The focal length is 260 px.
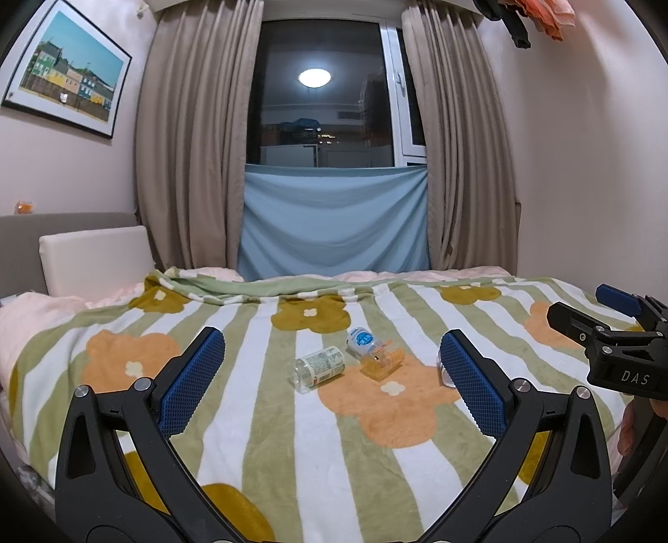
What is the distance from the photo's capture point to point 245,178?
1.260 meters

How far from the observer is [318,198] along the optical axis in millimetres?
1339

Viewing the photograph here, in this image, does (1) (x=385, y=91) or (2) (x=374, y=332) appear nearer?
(2) (x=374, y=332)

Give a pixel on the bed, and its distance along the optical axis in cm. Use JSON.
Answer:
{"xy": [234, 422], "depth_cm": 33.3}

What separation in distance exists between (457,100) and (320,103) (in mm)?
810

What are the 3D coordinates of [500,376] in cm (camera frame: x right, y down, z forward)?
(5.8, 4.2, 6.8)

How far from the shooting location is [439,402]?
0.372 metres

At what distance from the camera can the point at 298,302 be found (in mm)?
867

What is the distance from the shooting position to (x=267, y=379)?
0.469 metres

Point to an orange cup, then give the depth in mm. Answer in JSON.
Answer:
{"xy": [382, 362], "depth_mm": 469}

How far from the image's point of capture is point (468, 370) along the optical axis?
0.081 metres

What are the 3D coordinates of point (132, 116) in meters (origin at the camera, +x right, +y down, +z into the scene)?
(-1.114, -0.776, 0.935)

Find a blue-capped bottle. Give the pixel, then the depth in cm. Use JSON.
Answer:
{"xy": [362, 338], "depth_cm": 55.0}

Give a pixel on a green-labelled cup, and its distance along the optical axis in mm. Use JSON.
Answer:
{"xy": [318, 369], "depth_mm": 451}

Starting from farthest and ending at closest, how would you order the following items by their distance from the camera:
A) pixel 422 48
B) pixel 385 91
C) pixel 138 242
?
pixel 385 91, pixel 422 48, pixel 138 242

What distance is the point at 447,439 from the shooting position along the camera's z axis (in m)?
0.285

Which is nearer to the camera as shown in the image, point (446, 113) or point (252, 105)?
point (446, 113)

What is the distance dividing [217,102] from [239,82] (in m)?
0.152

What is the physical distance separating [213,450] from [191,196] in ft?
3.502

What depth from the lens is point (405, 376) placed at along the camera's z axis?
0.472m

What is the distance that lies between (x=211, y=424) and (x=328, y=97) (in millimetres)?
1629
